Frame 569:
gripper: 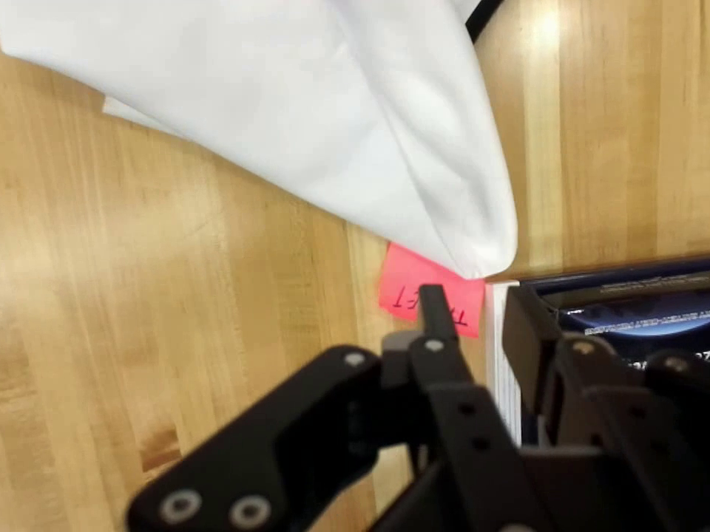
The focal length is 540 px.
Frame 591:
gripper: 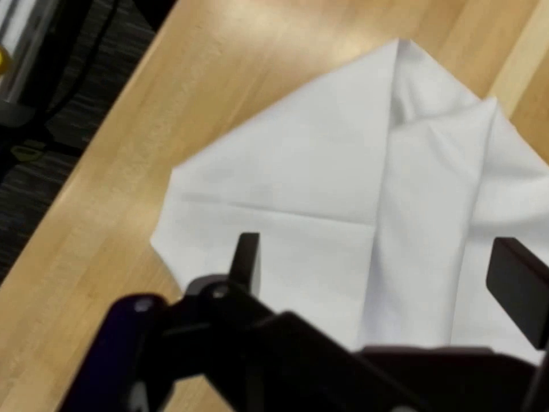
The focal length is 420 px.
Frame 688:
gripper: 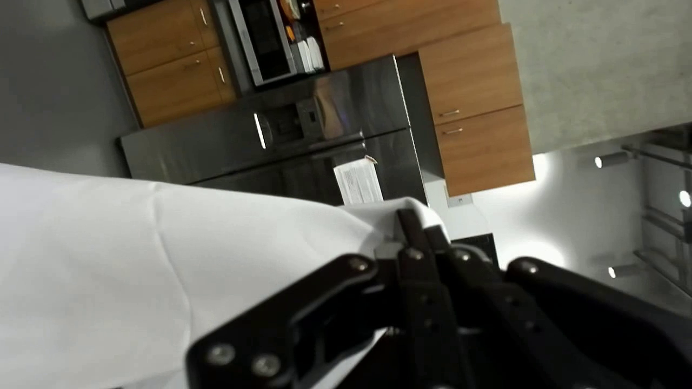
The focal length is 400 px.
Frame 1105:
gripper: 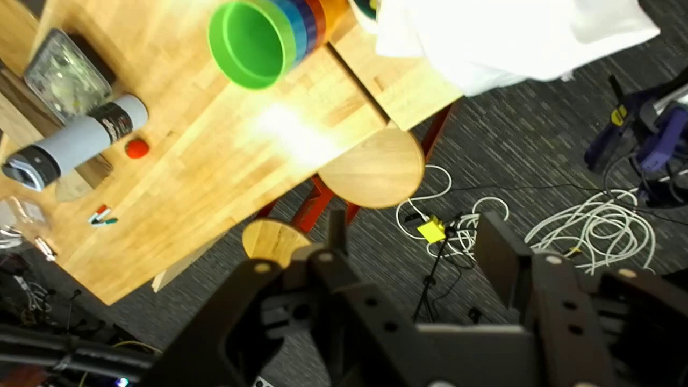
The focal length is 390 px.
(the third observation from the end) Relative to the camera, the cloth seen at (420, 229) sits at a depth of 320 mm.
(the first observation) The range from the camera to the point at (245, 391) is 383 mm.
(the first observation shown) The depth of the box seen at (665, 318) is 346 mm.
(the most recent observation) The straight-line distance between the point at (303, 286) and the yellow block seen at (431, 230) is 1953 mm.
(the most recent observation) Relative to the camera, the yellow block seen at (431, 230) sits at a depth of 2007 mm.
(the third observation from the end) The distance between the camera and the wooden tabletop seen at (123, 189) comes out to 352 mm.
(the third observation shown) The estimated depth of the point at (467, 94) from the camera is 2052 mm.
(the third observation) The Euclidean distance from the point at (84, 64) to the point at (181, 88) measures 580 mm.
